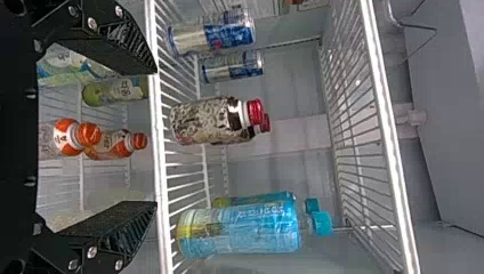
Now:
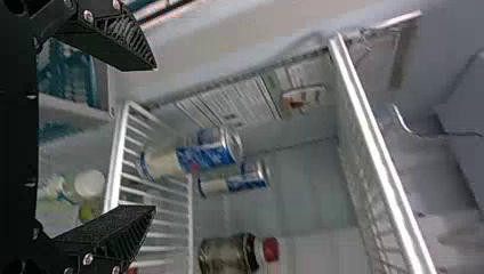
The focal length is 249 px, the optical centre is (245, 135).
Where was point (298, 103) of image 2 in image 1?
[299, 0]
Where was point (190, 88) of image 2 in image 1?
out of view
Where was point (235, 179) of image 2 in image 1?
[237, 67]
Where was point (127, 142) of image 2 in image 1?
[156, 18]
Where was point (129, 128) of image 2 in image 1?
[156, 6]
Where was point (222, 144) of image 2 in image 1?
[245, 24]
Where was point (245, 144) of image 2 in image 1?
hidden
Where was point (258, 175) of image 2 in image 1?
[257, 63]
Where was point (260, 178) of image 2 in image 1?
[259, 66]
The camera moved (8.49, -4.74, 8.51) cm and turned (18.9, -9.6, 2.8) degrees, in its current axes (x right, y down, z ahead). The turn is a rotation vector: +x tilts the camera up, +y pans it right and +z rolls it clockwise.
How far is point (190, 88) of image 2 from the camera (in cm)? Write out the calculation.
Match in image 1: out of view, so can't triangulate
Depth by eye ≈ 35.8 cm
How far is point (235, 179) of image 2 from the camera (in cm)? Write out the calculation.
Match in image 1: (237, 67)
Lens distortion: small
With the camera's turn undone = (237, 67) rotated by (-18.9, 9.6, -2.8) degrees = (278, 150)
Parallax in x = 278 - 235 = 43 px
Pixels from centre = 278 - 245 = 33 px
Depth = (focal length * move right - pixels from centre * move ahead) / parallax = (249 * 8.49 - 33 * 8.51) / 43 = (2114.01 - 280.83) / 43 = 1833.18 / 43 = 42.6 cm
